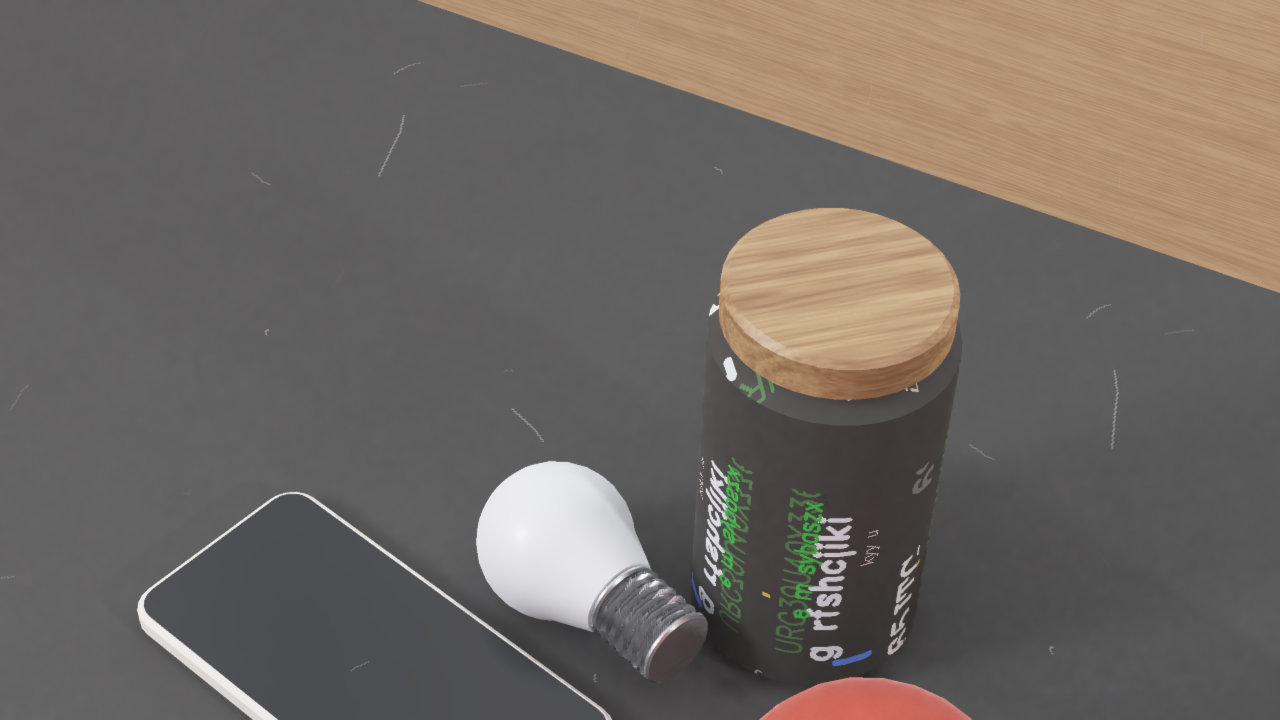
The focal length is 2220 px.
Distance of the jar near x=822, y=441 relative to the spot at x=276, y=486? 0.217m
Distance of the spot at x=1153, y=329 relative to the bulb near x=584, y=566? 0.253m
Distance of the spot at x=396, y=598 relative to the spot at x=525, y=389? 0.107m
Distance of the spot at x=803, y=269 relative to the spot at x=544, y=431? 0.172m
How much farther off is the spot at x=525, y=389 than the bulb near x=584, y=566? 0.107m
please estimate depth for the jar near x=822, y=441 0.597m
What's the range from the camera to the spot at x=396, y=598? 0.688m
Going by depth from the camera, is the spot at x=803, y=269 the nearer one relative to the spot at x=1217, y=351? yes
